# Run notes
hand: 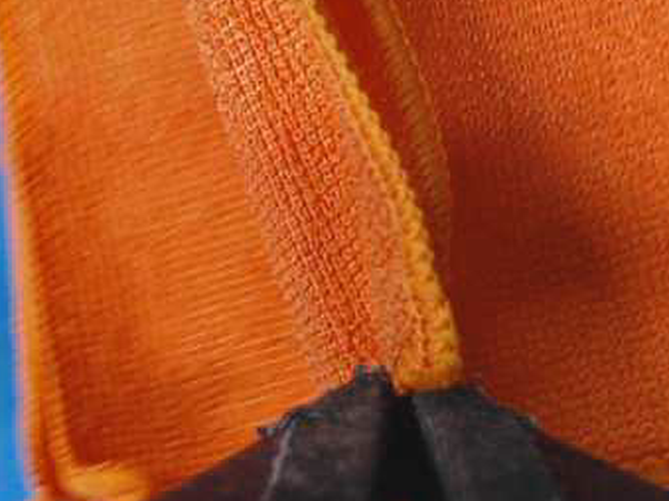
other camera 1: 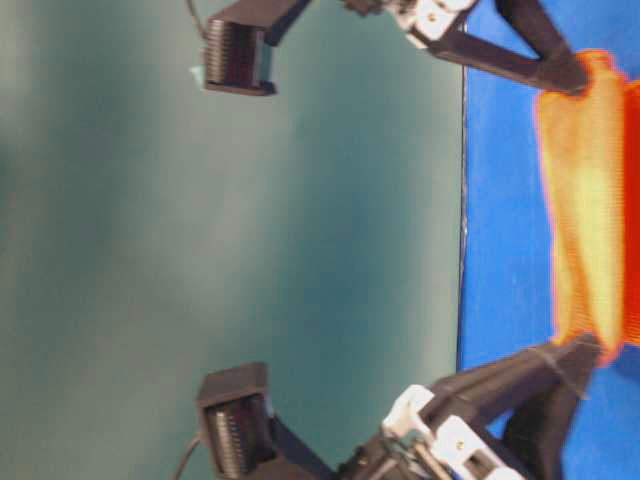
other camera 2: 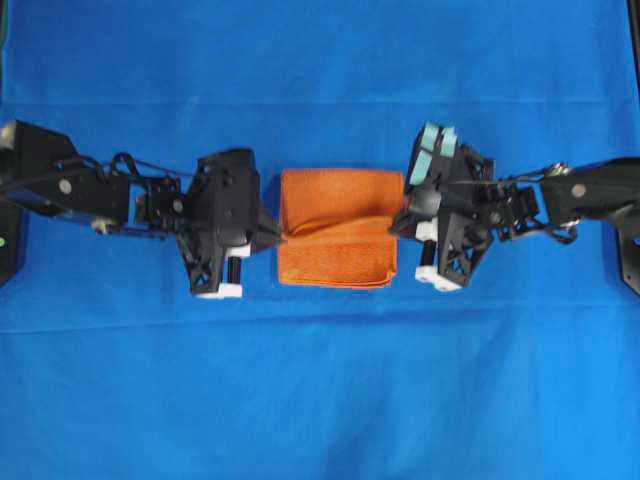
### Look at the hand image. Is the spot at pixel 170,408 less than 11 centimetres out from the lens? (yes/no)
no

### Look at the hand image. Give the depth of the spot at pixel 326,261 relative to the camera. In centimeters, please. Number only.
17.1

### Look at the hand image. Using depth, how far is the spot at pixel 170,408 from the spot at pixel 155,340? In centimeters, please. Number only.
1.1

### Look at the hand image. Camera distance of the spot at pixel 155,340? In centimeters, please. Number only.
19.1

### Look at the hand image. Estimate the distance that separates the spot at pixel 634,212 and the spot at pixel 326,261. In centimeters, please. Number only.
4.4

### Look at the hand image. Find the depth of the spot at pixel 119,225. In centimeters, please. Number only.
19.7

